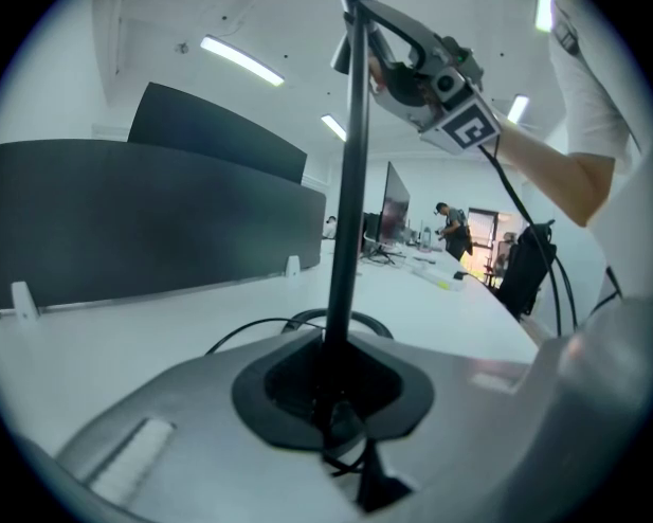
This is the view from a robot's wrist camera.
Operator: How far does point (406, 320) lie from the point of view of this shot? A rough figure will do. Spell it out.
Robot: two hundred eighty-three millimetres
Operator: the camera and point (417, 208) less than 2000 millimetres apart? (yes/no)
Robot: no
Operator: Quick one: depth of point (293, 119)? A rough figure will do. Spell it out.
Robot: three thousand fifty-two millimetres
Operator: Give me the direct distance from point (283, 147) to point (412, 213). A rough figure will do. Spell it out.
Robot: four thousand one hundred eighty-one millimetres
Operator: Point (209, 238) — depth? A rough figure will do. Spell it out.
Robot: two hundred seventy-one millimetres
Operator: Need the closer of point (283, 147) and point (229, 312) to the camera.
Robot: point (229, 312)
